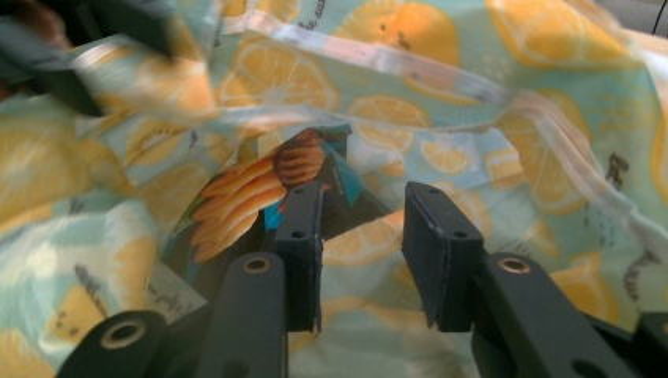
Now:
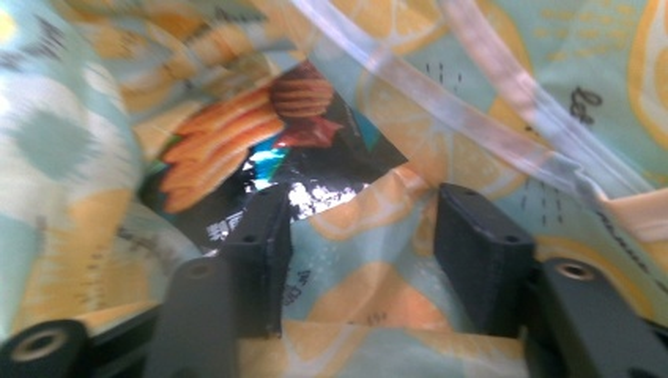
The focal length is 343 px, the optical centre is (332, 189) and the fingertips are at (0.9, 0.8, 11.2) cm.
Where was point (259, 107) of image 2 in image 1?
[265, 174]
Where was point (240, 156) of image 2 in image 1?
[252, 217]
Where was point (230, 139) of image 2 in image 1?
[244, 201]
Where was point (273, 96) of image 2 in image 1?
[276, 164]
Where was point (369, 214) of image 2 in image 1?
[350, 252]
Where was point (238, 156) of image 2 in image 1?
[251, 217]
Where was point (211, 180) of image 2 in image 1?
[230, 236]
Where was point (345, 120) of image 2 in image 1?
[333, 181]
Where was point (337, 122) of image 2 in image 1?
[327, 183]
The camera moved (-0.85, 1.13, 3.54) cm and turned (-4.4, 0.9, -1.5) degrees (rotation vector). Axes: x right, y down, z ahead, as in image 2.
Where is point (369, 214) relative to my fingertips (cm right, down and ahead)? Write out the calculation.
Match in image 1: (350, 252)
Lens distortion: small
With the camera's turn undone = (350, 252) rotated by (4.4, -0.9, 1.5) degrees = (343, 225)
Parallax in x = 343 - 369 = -26 px
Pixels from centre = 343 - 332 = 11 px
Depth = (focal length × move right - pixels from centre × move ahead) / parallax = (343 × (-0.85) - 11 × 3.54) / (-26) = (-291.55 - 38.94) / (-26) = -330.49 / (-26) = 12.7 cm
Right of the camera = (x - centre x) × depth / focal length = (369 - 332) × 12.7 / 343 = 1.4 cm
Down from the camera = (y - centre y) × depth / focal length = (214 - 189) × 12.7 / 343 = 0.9 cm
Offset = (right, down, depth) - fingertips = (1.4, 0.9, 12.7) - (0.9, 0.8, 11.2) = (0.5, 0.1, 1.5) cm
Between the fingers? maybe
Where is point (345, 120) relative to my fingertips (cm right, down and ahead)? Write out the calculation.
Match in image 1: (333, 181)
Lens distortion: small
With the camera's turn undone = (333, 181) rotated by (4.4, -0.9, 1.5) degrees = (328, 155)
Parallax in y = 155 - 120 = 35 px
Pixels from centre = 155 - 189 = -34 px
Depth = (focal length × move down - pixels from centre × move ahead) / parallax = (343 × 1.13 - (-34) × 3.54) / 35 = (387.59 - (-120.36)) / 35 = 507.95 / 35 = 14.5 cm
Right of the camera = (x - centre x) × depth / focal length = (345 - 332) × 14.5 / 343 = 0.5 cm
Down from the camera = (y - centre y) × depth / focal length = (120 - 189) × 14.5 / 343 = -2.9 cm
Offset = (right, down, depth) - fingertips = (0.5, -2.9, 14.5) - (0.9, 0.8, 11.2) = (-0.4, -3.7, 3.3) cm
Between the fingers? no
